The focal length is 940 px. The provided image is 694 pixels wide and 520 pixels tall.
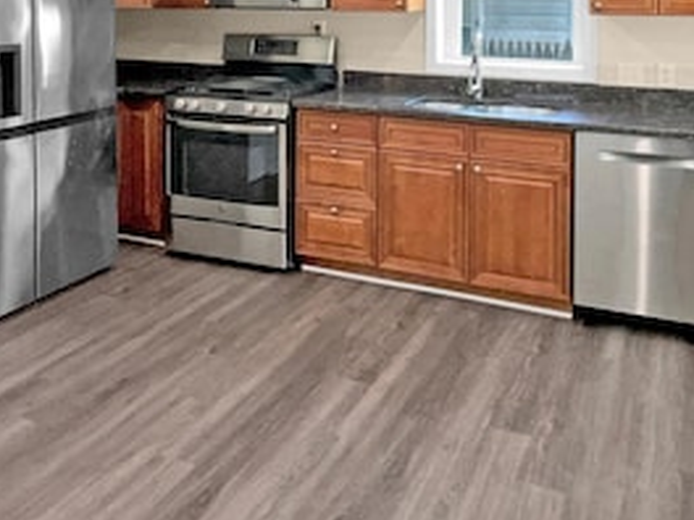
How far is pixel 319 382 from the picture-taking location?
3757 millimetres

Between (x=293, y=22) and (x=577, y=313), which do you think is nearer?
(x=577, y=313)

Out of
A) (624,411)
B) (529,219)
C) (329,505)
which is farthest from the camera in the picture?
(529,219)

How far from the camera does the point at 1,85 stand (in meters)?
4.15

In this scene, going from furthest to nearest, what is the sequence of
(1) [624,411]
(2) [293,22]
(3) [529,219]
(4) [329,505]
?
(2) [293,22]
(3) [529,219]
(1) [624,411]
(4) [329,505]

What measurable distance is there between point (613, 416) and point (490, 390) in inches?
18.4

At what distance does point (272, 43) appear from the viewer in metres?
5.53

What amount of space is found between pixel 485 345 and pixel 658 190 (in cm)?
101

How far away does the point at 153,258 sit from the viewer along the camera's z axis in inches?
212

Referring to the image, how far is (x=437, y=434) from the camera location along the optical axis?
3.34 m

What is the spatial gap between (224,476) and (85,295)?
1.98 m

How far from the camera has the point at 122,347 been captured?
4057 millimetres

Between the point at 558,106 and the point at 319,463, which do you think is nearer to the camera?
the point at 319,463

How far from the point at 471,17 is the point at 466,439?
8.88ft

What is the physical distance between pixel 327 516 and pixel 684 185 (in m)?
2.19

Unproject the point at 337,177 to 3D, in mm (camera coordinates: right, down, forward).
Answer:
(-52, -446, 4936)

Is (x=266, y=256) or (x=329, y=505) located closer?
(x=329, y=505)

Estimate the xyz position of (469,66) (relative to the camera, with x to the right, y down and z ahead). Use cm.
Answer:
(68, -108, 512)

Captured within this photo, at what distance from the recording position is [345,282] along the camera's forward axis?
5.02m

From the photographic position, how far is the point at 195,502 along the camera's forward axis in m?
2.88

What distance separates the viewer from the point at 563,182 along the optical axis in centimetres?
430

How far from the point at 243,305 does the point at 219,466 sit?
1.59 metres

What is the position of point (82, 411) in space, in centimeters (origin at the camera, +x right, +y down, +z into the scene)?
(-96, 54, 346)
